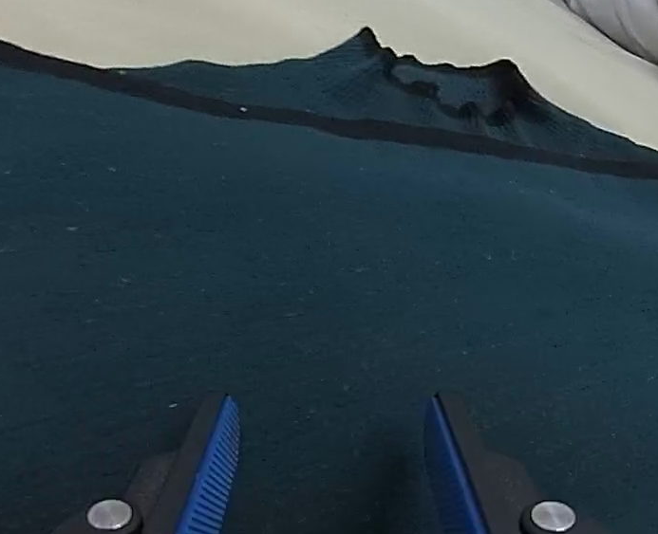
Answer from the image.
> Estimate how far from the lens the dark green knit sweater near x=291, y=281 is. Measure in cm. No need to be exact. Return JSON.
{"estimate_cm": 17}
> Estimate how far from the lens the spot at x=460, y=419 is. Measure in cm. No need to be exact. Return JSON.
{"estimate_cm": 11}
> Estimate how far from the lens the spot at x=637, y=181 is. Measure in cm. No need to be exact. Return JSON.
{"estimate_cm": 29}
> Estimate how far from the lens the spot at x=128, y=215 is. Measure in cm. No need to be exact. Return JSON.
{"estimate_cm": 16}
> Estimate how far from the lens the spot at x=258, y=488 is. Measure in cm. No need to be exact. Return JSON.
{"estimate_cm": 13}
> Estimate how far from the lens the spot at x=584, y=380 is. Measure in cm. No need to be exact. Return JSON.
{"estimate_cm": 18}
